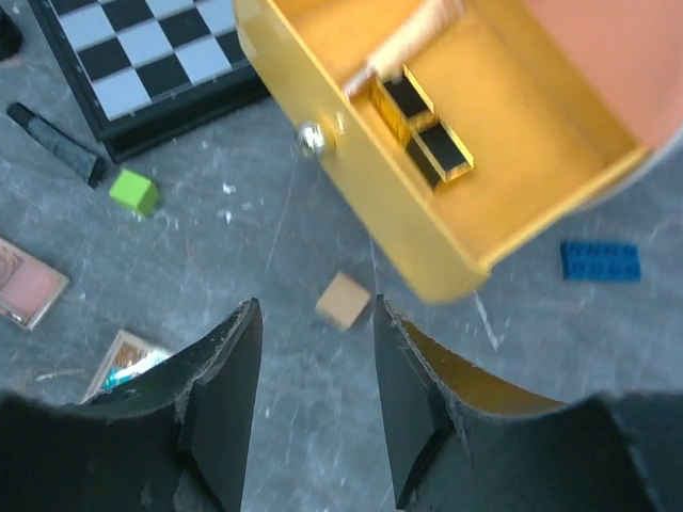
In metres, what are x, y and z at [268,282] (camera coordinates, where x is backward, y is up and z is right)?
(-0.367, -0.021, -0.059)

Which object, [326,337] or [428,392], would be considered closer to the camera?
[428,392]

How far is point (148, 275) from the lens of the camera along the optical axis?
1.173 ft

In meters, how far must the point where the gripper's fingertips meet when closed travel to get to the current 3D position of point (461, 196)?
0.177

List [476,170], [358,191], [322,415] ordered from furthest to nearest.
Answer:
[322,415]
[476,170]
[358,191]

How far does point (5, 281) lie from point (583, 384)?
454mm

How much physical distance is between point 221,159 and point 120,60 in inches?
4.37

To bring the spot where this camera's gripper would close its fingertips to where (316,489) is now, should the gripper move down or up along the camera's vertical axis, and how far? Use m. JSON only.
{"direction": "down", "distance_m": 0.151}

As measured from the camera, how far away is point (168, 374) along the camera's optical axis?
0.275 ft

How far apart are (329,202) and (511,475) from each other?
0.350 metres

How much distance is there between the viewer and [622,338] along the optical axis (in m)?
0.387

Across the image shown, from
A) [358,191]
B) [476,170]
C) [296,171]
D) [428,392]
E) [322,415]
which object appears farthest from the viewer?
[296,171]

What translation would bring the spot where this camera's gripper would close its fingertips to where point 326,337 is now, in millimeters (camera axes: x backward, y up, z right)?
(-211, -47, -4)

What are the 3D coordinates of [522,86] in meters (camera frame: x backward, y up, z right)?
(-0.325, 0.118, 0.125)

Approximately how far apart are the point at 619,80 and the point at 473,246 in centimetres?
11.2

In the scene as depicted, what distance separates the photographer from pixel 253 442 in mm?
333

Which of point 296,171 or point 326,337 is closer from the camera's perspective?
point 326,337

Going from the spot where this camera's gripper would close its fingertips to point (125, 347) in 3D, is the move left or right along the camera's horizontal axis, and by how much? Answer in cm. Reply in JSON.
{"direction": "left", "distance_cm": 15.3}

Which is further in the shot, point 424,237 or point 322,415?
point 322,415

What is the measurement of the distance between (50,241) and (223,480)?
345mm

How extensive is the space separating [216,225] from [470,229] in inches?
7.96

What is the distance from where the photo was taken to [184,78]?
367mm

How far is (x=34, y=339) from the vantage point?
0.335 metres

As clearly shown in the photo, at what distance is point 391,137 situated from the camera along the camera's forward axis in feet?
0.986

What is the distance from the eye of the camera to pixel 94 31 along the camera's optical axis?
14.54 inches

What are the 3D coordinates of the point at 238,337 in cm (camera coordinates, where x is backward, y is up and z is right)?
(-10.5, -1.9, -2.4)

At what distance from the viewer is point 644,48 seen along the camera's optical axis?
0.207m
